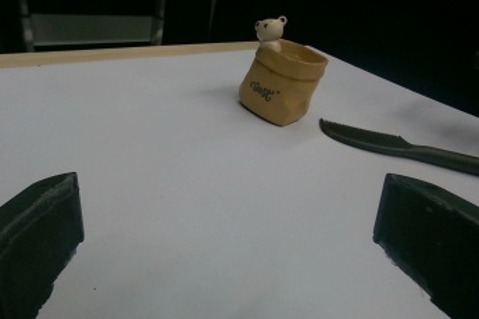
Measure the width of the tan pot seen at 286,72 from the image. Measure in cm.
7.5 centimeters
